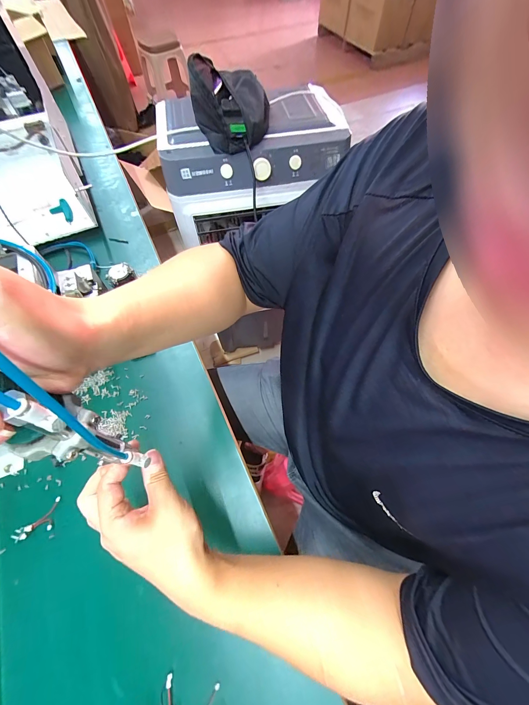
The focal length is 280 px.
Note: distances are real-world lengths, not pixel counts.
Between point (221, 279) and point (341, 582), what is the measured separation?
0.336 m

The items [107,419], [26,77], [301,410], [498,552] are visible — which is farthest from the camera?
[26,77]

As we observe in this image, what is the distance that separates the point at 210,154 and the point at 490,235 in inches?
22.64

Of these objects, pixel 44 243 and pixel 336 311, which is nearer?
pixel 336 311

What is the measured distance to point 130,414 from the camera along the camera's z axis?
46.6 cm

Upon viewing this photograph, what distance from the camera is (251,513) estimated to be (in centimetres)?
39.7

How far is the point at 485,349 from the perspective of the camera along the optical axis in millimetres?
181

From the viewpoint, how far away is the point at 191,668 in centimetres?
32.6

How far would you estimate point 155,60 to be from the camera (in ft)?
5.671

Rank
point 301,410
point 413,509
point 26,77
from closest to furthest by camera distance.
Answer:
1. point 413,509
2. point 301,410
3. point 26,77

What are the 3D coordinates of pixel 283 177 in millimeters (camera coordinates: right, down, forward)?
(42, -381, 609)

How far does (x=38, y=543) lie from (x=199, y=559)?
0.931 feet

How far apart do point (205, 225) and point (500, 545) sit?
71.9 cm

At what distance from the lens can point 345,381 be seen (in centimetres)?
28.0

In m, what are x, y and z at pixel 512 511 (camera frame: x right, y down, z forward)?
(0.152, 0.098, 0.172)

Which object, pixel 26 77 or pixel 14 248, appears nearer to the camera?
pixel 14 248

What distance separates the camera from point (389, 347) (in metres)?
0.233

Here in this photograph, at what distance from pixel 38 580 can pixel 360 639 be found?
401 millimetres

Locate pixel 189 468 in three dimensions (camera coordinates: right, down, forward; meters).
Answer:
(-0.117, 0.182, 0.437)

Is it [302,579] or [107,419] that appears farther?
[107,419]

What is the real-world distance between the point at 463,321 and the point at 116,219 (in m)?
0.760

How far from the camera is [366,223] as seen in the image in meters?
0.239

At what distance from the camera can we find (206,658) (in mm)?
331
